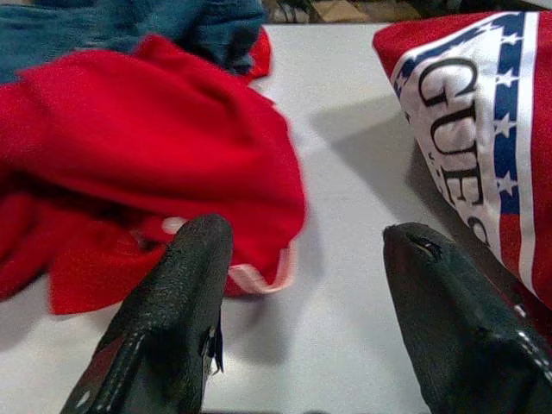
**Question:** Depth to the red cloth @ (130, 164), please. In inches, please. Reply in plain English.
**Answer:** Measured from the camera, the red cloth @ (130, 164) is 6.7 inches away.

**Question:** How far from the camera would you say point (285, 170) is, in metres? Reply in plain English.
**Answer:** Point (285, 170) lies at roughly 0.209 metres from the camera.

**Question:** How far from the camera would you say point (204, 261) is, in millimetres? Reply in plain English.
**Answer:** Looking through the camera, point (204, 261) is about 75 millimetres away.

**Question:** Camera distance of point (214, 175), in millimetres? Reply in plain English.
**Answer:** The distance from the camera to point (214, 175) is 183 millimetres.

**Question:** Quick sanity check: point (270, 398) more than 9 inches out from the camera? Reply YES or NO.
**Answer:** NO

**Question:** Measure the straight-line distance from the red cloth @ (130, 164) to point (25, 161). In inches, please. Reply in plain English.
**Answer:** A straight line from the red cloth @ (130, 164) to point (25, 161) would be 1.9 inches long.

